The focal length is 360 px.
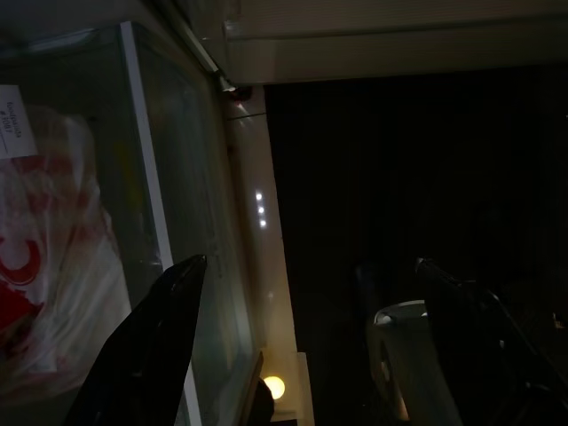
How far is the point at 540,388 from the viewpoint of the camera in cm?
6.4

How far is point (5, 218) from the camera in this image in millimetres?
191

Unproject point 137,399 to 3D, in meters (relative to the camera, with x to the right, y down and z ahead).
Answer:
(-0.028, 0.036, 0.068)

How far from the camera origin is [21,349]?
0.649ft

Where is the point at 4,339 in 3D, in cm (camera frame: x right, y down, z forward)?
(-15.0, 6.8, 19.1)

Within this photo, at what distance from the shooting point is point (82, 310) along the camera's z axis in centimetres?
22.4

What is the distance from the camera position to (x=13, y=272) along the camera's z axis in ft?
0.633

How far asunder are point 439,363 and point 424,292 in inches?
0.76

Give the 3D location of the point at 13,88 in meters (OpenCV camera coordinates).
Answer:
(-0.153, -0.069, 0.201)

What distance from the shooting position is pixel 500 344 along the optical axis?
0.234ft

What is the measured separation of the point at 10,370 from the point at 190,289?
17.3 centimetres

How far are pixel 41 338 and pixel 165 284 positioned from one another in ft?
0.563

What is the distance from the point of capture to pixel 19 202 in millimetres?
197

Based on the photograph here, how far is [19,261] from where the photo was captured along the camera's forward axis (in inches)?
7.68

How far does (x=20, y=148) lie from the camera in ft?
0.647
